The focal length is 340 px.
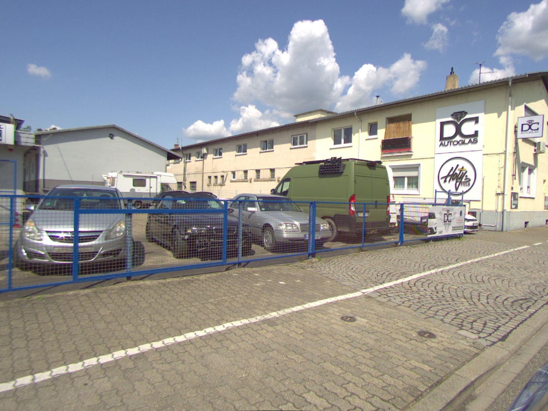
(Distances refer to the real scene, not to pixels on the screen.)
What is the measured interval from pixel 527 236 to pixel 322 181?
392 inches

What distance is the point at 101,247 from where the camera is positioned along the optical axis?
5.54m

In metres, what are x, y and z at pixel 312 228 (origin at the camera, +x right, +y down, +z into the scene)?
(0.87, 0.51, 7.65)

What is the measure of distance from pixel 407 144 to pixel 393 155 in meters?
1.18

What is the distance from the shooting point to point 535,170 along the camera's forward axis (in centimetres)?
1948

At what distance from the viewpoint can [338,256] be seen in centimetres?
808

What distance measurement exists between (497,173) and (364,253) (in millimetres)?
12546

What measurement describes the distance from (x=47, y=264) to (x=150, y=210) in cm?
182

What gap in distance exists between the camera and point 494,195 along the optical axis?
17.2 metres

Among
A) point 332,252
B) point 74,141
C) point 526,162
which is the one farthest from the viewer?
point 74,141

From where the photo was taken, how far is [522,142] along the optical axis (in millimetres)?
17258

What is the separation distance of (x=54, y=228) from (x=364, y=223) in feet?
22.2

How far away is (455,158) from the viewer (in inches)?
730

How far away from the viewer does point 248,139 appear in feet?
110

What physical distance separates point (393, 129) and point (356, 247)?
14045mm

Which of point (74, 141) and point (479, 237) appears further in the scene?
point (74, 141)

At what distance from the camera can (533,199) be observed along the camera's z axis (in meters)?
18.9

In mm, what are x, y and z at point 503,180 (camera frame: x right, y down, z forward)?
(11462, -1220, 16912)

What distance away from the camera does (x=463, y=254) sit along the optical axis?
8.90 meters

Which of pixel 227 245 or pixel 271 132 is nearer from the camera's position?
pixel 227 245

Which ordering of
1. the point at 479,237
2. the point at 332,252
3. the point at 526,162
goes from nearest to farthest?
1. the point at 332,252
2. the point at 479,237
3. the point at 526,162

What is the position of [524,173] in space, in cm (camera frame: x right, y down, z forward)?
(1359, -166, 1833)

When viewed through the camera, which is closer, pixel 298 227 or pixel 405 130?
pixel 298 227
